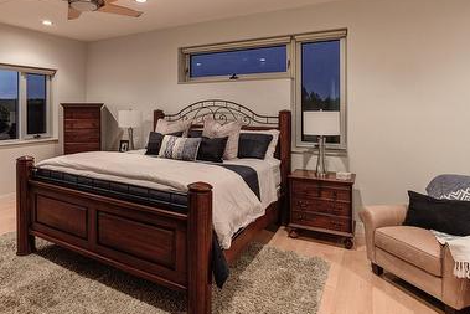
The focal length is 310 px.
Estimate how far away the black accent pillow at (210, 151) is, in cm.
340.8
